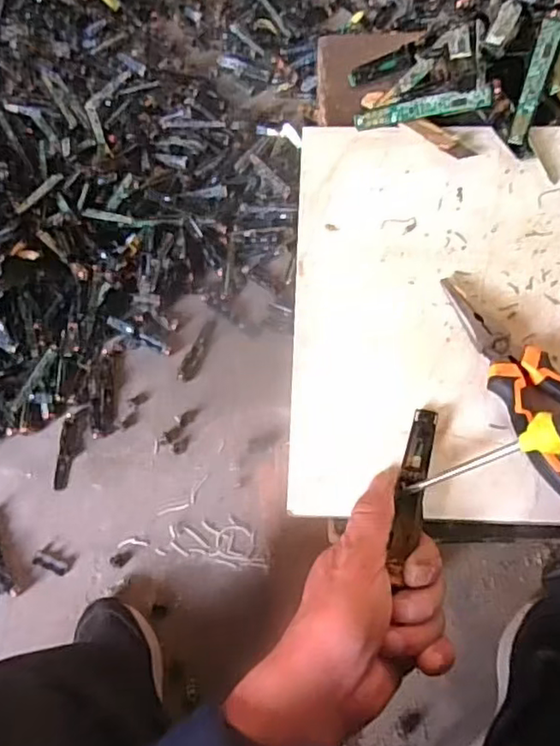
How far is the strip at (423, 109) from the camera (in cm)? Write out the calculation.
Opposite edges: (354, 122), (493, 95)
True size ≈ 10.6 cm
Apparent size = √((493 - 354)² + (122 - 95)²) = 142 px
Focal length ≈ 610 px
Distance from the camera = focal length · true size / apparent size = 610 · 10.6 / 142 = 45.5 cm
